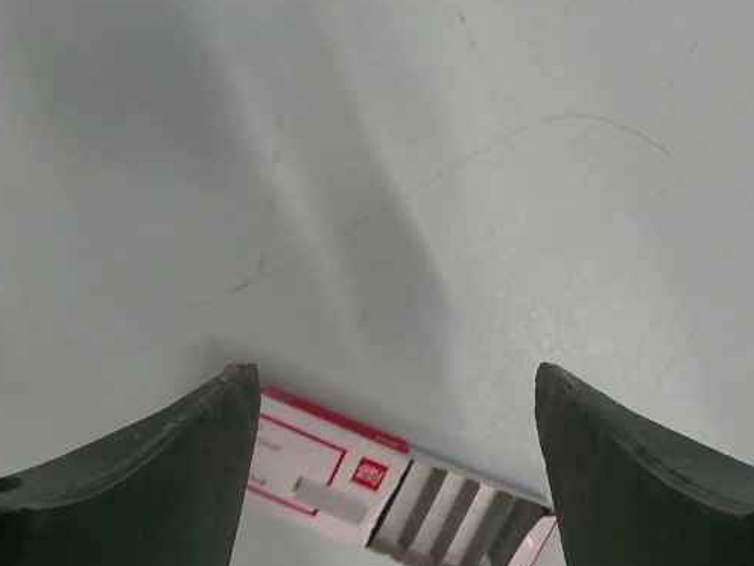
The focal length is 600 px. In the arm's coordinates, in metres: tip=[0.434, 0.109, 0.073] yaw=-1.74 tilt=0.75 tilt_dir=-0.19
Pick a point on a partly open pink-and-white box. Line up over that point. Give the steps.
Partly open pink-and-white box: pixel (394, 499)
Going straight down, the gripper lands at: (394, 340)
Offset right in the image ~ 0.000 m
Offset up in the image ~ -0.059 m
Image right, in the arm's axes = (cos(yaw), sin(yaw)) = (cos(-1.74), sin(-1.74)) = (-0.168, -0.986)
Image up, in the arm's axes = (-sin(yaw), cos(yaw)) = (0.986, -0.168)
Move = offset right * image right + offset up * image up = 0.000 * (-0.168, -0.986) + (-0.059) * (0.986, -0.168) = (-0.058, 0.010) m
Goal = tip + move = (0.434, 0.109) + (-0.058, 0.010) = (0.376, 0.119) m
Length of the move = sqrt((-0.058)**2 + 0.010**2) = 0.059 m
Lined up before moving (within 0.02 m)? 0.059 >= 0.02, so no
